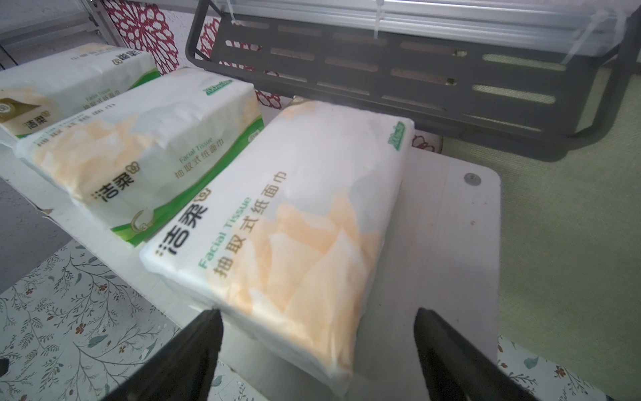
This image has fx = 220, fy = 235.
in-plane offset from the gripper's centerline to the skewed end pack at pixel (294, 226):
Left: 10 mm, up: 39 mm
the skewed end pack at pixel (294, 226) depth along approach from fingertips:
11 mm
